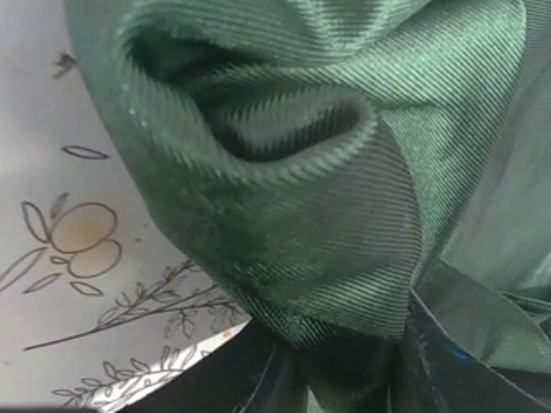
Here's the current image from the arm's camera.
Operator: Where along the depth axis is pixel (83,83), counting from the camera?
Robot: roughly 8.8 centimeters
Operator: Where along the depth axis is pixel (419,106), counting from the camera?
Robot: roughly 11.0 centimeters
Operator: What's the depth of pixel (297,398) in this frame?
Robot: roughly 8.3 centimeters
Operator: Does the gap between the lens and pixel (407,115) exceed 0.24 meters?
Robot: no
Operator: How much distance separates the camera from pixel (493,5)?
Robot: roughly 11.2 centimeters
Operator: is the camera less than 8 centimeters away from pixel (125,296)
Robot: no
